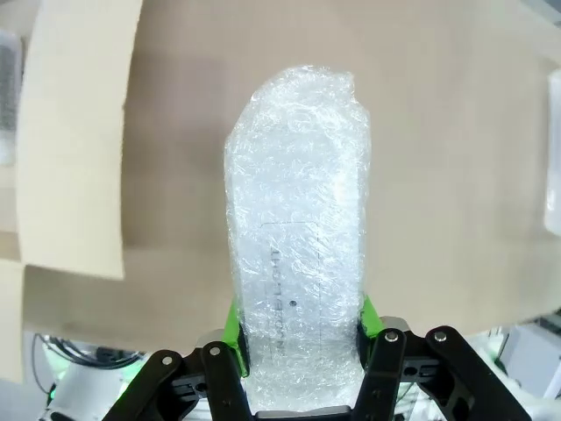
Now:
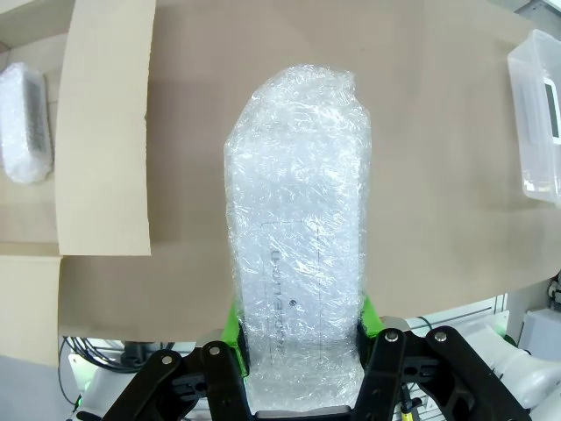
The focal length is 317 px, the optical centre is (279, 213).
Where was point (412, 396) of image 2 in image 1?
[396, 412]
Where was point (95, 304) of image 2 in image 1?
[67, 306]
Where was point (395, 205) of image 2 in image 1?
[413, 229]
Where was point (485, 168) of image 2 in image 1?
[511, 196]
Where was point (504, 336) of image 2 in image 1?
[495, 360]
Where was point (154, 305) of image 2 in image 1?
[131, 314]
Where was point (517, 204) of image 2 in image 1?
[536, 236]
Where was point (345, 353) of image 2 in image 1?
moved
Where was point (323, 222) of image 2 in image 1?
moved
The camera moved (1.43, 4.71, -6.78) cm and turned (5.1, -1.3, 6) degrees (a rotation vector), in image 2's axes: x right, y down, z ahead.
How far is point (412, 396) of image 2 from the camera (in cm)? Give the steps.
In image 1: (396, 412)
Lens distortion: too large to triangulate
Depth: about 62.7 cm
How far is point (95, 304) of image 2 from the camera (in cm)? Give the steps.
In image 1: (67, 306)
Lens distortion: too large to triangulate
Depth: about 40.8 cm
